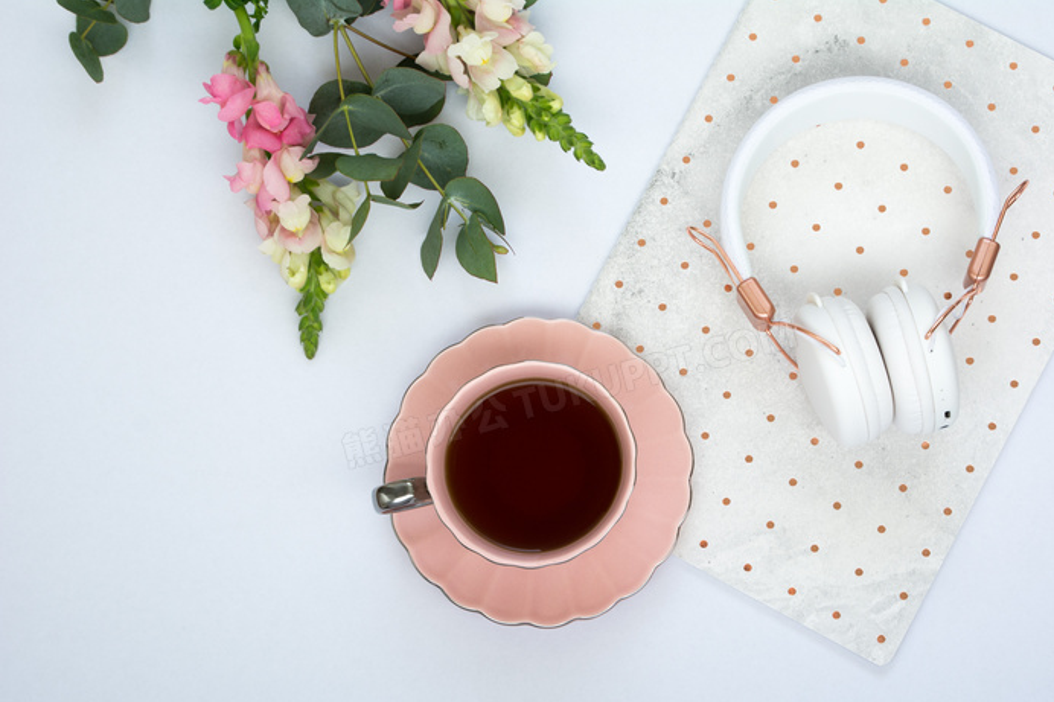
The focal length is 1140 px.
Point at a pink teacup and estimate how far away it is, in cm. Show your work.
Position in the image: (524, 465)
Opposite edges: (378, 504), (634, 437)
Apparent span = √((634 - 378)² + (504 - 437)²) = 265 px
Actual span ≈ 12.9 cm
Depth = focal length · actual span / apparent span = 1140 · 12.9 / 265 = 55.5 cm
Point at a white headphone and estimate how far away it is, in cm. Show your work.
Position in the image: (897, 315)
Opposite edges: (852, 78), (879, 434)
Apparent span = √((879 - 852)² + (434 - 78)²) = 357 px
Actual span ≈ 17.1 cm
Depth = focal length · actual span / apparent span = 1140 · 17.1 / 357 = 54.6 cm
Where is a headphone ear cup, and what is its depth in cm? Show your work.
Position in the image: (916, 358)
Opposite edges: (896, 287), (935, 430)
Apparent span = √((935 - 896)² + (430 - 287)²) = 148 px
Actual span ≈ 7.0 cm
Depth = focal length · actual span / apparent span = 1140 · 7.0 / 148 = 53.9 cm
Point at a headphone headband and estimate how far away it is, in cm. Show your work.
Position in the image: (858, 107)
Opposite edges: (730, 162), (970, 128)
Apparent span = √((970 - 730)² + (162 - 128)²) = 242 px
Actual span ≈ 12.0 cm
Depth = focal length · actual span / apparent span = 1140 · 12.0 / 242 = 56.5 cm
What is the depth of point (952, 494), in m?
0.588
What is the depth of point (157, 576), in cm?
60.9
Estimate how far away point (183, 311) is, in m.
0.606
